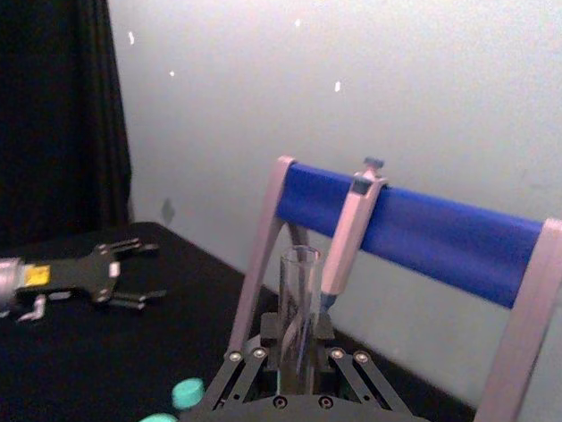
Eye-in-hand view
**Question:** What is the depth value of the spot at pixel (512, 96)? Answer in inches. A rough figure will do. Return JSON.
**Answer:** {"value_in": 13}

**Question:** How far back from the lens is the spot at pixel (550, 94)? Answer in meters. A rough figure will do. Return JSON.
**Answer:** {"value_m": 0.32}

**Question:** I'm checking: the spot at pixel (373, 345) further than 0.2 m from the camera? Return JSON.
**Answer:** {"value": true}

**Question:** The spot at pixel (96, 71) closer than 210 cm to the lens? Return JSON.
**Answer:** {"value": true}

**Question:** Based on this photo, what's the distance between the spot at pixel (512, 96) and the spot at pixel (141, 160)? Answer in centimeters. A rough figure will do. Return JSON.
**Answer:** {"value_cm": 83}

